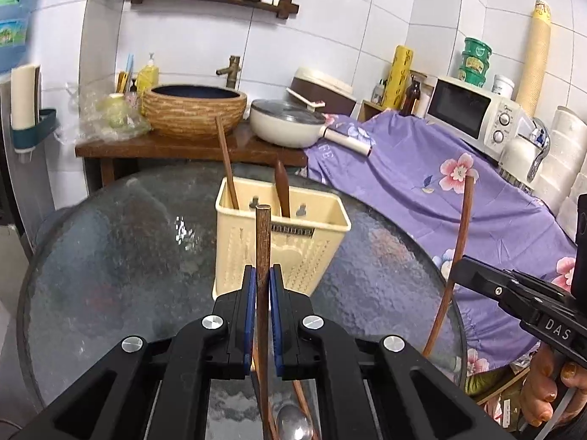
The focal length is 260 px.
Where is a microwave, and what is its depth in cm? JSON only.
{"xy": [468, 123], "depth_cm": 77.5}
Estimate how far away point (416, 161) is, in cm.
90.2
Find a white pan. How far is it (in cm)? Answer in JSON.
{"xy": [282, 123], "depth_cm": 82.5}
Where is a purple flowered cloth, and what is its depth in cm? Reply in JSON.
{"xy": [417, 167], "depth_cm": 88.6}
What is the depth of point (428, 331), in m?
0.330
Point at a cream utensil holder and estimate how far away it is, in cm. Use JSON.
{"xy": [306, 244], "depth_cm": 27.4}
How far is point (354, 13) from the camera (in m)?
1.012
